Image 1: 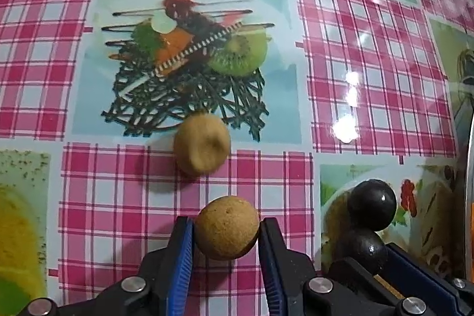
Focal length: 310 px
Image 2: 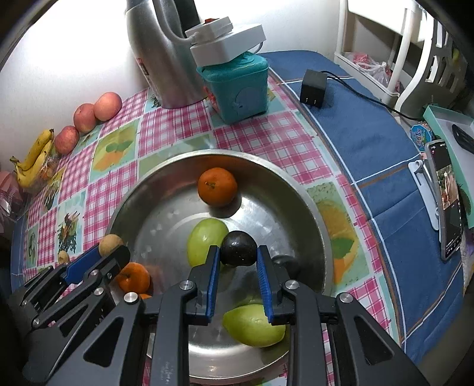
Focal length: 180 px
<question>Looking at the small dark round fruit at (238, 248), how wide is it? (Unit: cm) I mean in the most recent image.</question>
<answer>2.5 centimeters.</answer>
